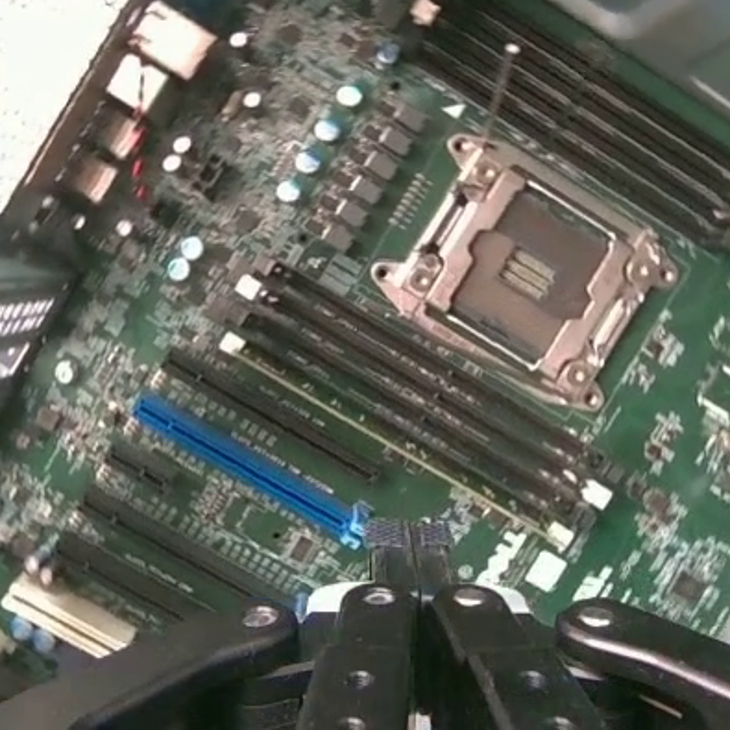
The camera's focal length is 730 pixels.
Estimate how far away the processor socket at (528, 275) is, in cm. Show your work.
Physical size ≈ 8.4 cm
Opposite edges: (433, 218), (622, 331)
Size in pixels = sqrt((622 - 433)^2 + (331 - 218)^2) = 220 px
Distance from the camera = focal length * physical size / size in pixels = 730 * 8.4 / 220 = 27.9 cm
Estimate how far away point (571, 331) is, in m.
0.274
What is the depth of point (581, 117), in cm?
27.1
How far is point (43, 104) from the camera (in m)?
0.217
